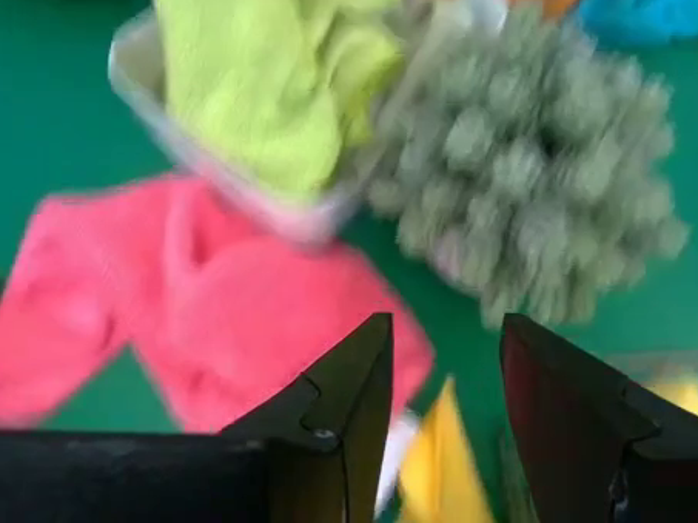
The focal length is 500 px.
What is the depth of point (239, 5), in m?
0.22
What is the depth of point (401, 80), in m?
0.26
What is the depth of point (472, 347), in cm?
30.5
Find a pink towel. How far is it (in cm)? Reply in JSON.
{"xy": [197, 315], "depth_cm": 24.3}
